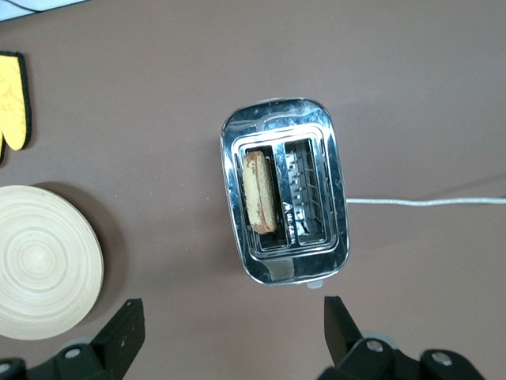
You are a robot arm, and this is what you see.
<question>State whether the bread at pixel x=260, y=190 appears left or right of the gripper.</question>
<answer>right</answer>
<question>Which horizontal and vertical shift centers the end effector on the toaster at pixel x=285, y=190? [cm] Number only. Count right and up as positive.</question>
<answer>[+5.3, +3.3]</answer>
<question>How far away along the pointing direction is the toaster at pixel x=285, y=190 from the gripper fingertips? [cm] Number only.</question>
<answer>24.3</answer>
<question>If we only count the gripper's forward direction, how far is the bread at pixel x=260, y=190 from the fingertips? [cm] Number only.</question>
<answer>21.5</answer>
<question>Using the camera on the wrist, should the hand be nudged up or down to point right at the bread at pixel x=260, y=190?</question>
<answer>up</answer>
